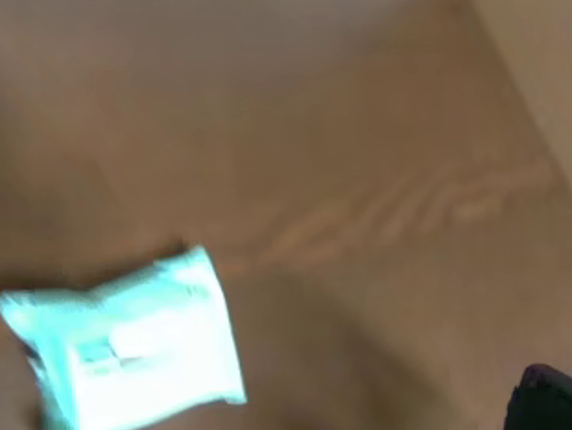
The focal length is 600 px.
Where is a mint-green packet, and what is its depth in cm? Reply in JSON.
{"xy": [128, 342], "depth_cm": 29.8}
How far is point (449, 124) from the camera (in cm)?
62.7
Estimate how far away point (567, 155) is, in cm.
71.9
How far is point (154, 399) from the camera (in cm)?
30.1
